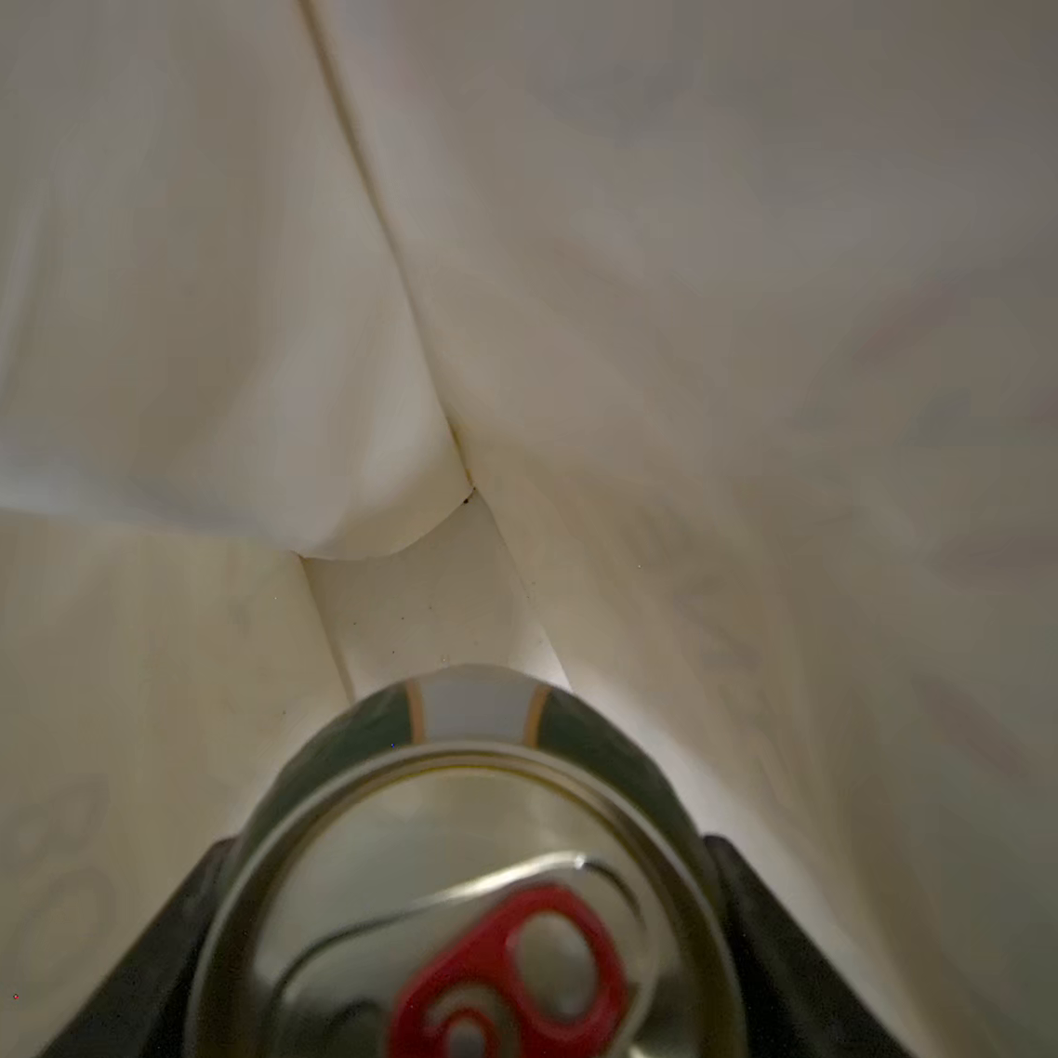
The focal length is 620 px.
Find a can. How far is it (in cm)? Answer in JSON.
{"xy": [467, 939], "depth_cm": 5.9}
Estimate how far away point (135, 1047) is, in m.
0.063
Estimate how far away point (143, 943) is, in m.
0.075
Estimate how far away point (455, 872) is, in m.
0.062
